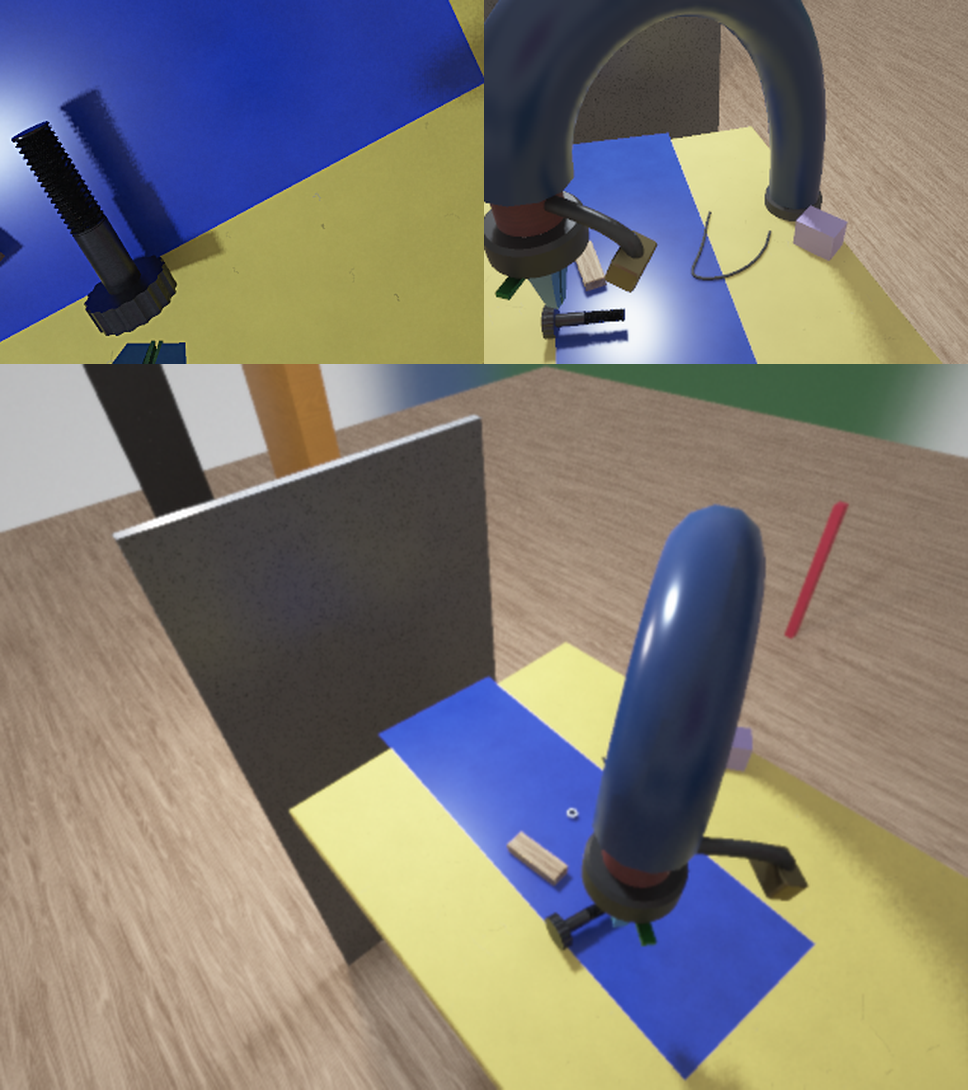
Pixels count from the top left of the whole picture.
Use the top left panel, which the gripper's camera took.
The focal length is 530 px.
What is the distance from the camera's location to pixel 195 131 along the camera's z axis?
226 mm

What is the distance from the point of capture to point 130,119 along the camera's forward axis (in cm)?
22.6

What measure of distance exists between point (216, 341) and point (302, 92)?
5.39 inches

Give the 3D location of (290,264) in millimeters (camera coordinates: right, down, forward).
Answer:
(23, 39, 250)

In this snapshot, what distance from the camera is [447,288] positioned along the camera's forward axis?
9.77 inches

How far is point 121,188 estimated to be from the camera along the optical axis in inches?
9.45

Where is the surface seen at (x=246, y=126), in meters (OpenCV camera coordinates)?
(0.002, -0.024, 0.223)

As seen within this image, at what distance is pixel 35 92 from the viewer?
22.5cm

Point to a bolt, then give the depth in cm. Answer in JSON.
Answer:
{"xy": [98, 241], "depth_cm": 22.2}

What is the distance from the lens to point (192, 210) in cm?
24.2

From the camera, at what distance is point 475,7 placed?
195 mm

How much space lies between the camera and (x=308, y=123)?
0.722 ft
